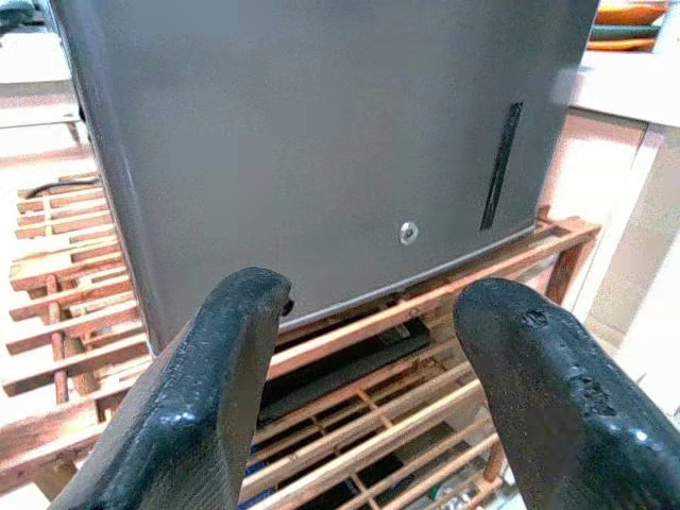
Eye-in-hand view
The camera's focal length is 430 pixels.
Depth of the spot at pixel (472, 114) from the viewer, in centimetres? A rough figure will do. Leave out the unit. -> 33
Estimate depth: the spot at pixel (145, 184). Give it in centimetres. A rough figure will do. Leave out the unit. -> 23
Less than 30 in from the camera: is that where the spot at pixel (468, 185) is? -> yep
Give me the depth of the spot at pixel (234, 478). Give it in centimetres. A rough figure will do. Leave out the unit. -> 7
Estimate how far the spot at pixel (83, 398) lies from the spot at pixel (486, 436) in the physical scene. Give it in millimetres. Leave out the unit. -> 676
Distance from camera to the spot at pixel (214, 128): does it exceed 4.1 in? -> yep
